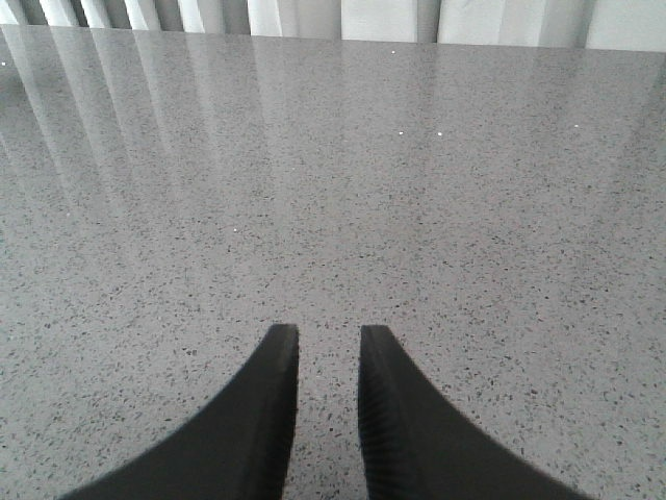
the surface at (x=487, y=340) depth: 0.303 metres.
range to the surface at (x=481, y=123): 0.491 metres.
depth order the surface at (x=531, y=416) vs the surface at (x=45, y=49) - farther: The surface at (x=45, y=49).
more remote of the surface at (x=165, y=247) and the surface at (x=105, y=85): The surface at (x=105, y=85).
